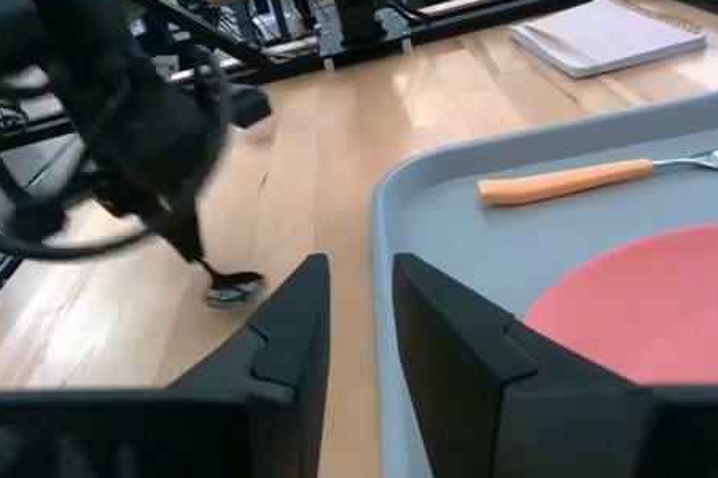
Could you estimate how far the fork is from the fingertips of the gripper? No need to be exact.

That's about 263 millimetres.

